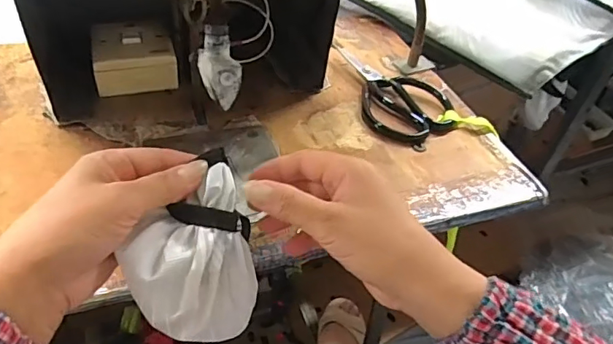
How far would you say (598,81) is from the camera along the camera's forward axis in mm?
1258

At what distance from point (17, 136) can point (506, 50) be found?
2.006 ft

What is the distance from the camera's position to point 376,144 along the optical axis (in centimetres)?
52.4

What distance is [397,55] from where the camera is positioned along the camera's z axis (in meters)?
0.672

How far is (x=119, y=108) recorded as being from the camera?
0.527 metres

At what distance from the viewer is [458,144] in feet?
1.780

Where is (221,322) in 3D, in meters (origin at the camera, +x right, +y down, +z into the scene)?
(-0.053, 0.094, 0.307)

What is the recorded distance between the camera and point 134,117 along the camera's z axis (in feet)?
1.702

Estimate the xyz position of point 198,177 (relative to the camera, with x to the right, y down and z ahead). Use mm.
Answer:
(-70, 4, 317)

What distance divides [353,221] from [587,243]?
141.7 cm

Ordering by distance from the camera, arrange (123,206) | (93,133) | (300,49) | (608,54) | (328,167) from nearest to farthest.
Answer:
1. (123,206)
2. (328,167)
3. (93,133)
4. (300,49)
5. (608,54)

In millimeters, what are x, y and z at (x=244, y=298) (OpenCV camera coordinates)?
(-42, 85, 332)

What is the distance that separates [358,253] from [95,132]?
33.1 cm

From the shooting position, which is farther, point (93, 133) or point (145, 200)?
point (93, 133)

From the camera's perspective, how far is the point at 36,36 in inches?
17.38

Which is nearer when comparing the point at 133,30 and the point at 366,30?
the point at 133,30

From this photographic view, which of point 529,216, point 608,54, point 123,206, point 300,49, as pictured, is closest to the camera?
point 123,206

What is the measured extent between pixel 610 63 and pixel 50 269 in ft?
4.420

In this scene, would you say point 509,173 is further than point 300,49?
No

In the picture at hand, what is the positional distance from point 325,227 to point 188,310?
0.095 meters

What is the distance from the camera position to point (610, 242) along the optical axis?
4.741 feet

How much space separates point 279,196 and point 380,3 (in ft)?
1.673

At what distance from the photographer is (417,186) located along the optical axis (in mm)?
490
